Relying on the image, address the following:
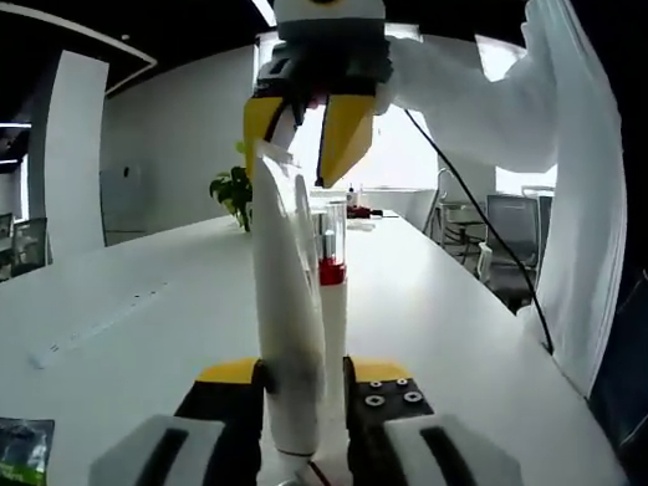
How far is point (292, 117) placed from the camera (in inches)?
5.63

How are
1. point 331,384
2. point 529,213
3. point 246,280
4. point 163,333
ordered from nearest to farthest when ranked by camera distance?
1. point 331,384
2. point 163,333
3. point 246,280
4. point 529,213

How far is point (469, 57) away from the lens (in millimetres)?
1948

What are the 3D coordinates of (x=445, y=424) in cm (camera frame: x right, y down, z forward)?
(3.4, 4.9, 5.3)

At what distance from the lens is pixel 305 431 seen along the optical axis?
10.7 cm

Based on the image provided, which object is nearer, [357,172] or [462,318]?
[462,318]

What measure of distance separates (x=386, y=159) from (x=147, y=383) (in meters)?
2.459

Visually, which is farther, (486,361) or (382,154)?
(382,154)

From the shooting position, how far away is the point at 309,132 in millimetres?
2374

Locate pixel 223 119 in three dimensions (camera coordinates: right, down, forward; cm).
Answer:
(-103.4, -128.4, 236.1)

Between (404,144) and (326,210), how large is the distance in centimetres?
243.7

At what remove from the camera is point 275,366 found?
9.4 centimetres

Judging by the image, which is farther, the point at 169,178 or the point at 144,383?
the point at 169,178

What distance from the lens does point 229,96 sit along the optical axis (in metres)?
2.316

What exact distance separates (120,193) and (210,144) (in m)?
1.422

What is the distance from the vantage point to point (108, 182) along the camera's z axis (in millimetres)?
2465

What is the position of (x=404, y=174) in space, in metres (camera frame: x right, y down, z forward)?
(0.771, -0.640, 2.335)

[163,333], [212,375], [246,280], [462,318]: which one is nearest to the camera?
[212,375]

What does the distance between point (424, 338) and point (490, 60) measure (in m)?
3.190

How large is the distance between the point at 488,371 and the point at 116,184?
3.681 meters

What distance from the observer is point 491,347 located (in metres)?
0.238

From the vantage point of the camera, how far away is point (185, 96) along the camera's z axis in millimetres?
2349

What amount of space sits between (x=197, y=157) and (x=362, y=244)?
2.393 meters
